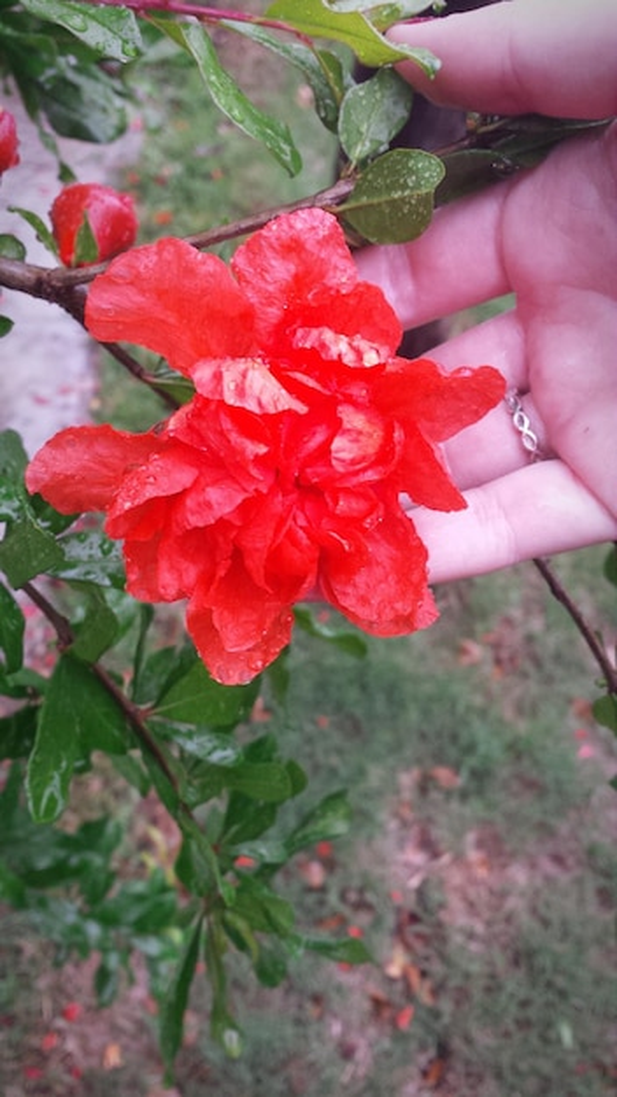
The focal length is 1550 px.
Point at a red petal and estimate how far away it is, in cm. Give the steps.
Location: (170, 305)
Endpoints: (92, 286), (251, 323)
Apparent size = sqrt((251 - 92)^2 + (323 - 286)^2) = 163 px
True size ≈ 2.0 cm
Depth = focal length * true size / apparent size = 1550 * 2.0 / 163 = 19.0 cm
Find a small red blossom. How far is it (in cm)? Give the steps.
Location: (269, 440)
Endpoints: (244, 244), (286, 644)
Apparent size = sqrt((286 - 244)^2 + (644 - 244)^2) = 402 px
True size ≈ 4.9 cm
Depth = focal length * true size / apparent size = 1550 * 4.9 / 402 = 18.9 cm
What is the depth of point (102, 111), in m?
0.28
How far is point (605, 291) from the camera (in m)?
0.25
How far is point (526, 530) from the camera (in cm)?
25.2
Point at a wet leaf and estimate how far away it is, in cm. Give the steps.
Location: (69, 735)
Endpoints: (39, 820), (92, 672)
Apparent size = sqrt((92 - 39)^2 + (820 - 672)^2) = 157 px
True size ≈ 2.3 cm
Depth = focal length * true size / apparent size = 1550 * 2.3 / 157 = 22.7 cm
